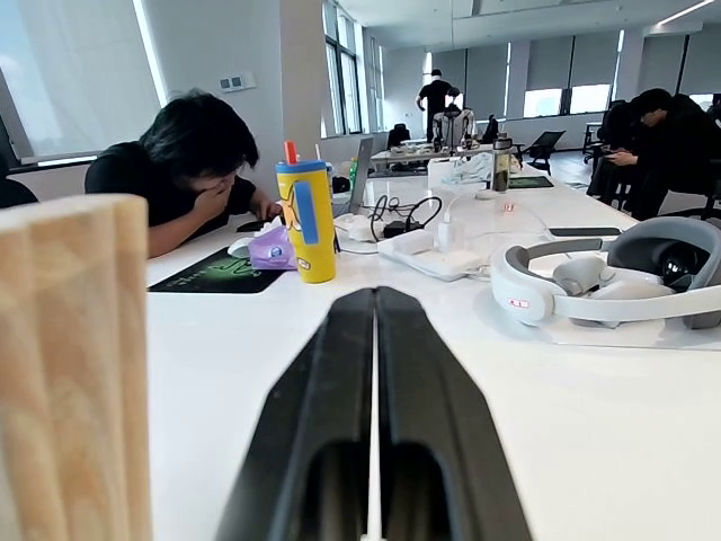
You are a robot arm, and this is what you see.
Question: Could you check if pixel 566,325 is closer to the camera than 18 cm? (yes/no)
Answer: No

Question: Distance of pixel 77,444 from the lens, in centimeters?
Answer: 7.6 cm

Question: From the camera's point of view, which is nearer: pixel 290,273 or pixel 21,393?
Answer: Pixel 21,393

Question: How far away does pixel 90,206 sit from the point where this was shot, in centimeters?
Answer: 7.0 cm

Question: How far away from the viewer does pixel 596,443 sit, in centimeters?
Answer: 26.7 cm

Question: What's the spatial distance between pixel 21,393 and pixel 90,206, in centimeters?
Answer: 3.9 cm

